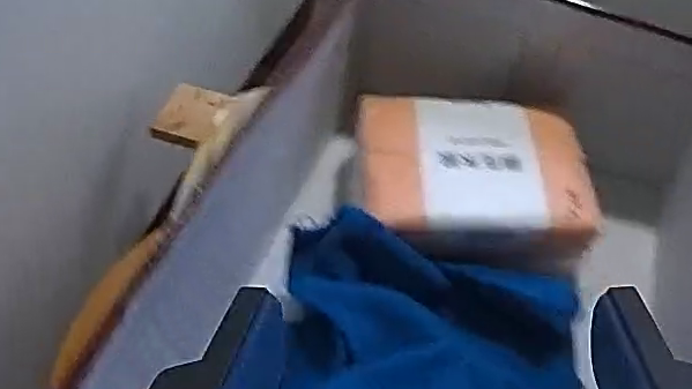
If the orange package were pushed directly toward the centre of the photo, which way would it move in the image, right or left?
Left.
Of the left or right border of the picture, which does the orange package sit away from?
Left.
